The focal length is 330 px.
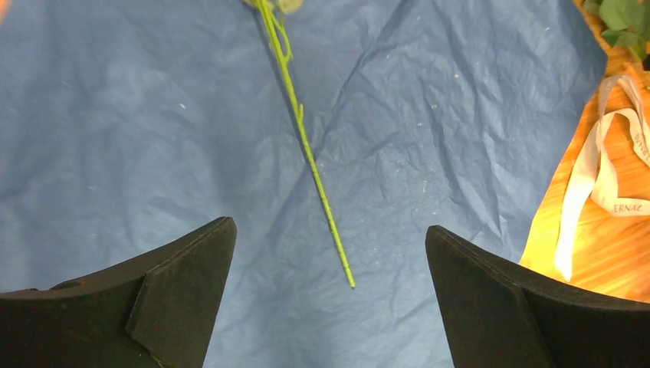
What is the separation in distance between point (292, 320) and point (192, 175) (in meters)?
0.171

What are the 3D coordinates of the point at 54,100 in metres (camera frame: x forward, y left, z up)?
(0.267, 0.226, 0.071)

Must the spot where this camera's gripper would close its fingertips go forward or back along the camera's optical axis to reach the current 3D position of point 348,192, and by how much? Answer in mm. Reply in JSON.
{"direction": "forward", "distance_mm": 182}

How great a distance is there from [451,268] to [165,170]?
0.852 ft

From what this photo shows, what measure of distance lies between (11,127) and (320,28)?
10.67 inches

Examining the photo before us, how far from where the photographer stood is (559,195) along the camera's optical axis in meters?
0.397

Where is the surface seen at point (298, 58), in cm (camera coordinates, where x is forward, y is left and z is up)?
(31.0, 3.0, 12.1)

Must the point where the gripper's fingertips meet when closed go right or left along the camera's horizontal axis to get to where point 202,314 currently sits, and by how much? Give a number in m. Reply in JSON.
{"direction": "left", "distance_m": 0.045}

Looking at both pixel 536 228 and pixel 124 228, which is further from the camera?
pixel 536 228

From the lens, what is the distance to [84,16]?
0.878 feet

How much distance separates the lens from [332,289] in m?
0.336

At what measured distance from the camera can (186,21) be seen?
286mm

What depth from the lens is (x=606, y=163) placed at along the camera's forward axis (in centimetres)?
38.3

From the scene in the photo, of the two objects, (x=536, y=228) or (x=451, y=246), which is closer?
(x=451, y=246)

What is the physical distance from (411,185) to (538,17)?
24.5 cm

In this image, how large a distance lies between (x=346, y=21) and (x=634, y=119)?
0.381 m

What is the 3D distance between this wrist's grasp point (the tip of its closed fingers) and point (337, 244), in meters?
0.188

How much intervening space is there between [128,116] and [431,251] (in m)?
0.271

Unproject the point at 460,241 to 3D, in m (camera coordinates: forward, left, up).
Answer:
(0.119, -0.047, -0.020)

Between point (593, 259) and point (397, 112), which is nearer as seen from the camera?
point (397, 112)

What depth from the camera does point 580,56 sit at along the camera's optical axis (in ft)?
1.269

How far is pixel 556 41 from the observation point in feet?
1.241

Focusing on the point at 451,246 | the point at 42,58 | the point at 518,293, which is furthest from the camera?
the point at 42,58

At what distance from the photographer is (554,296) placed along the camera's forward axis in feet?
0.233

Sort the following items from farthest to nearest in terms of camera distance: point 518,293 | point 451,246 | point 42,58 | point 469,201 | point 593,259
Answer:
point 593,259 → point 469,201 → point 42,58 → point 451,246 → point 518,293

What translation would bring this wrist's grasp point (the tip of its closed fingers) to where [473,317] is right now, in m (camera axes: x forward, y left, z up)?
(-0.049, -0.044, -0.021)

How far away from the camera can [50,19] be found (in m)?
0.262
